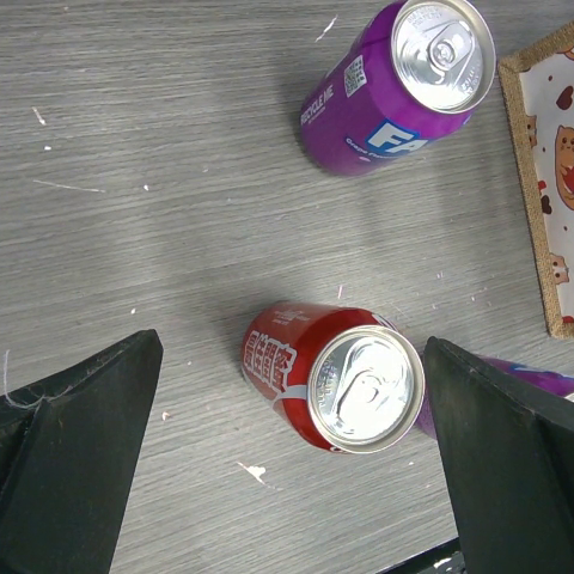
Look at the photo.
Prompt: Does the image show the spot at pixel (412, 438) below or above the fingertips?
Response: below

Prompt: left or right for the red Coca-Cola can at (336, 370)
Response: right

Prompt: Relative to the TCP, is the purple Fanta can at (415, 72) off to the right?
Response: yep

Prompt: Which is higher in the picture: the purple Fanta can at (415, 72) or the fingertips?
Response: the purple Fanta can at (415, 72)

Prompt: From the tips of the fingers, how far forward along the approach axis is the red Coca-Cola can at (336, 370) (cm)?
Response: 1.4

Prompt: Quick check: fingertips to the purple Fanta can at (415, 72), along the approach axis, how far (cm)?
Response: 11.9

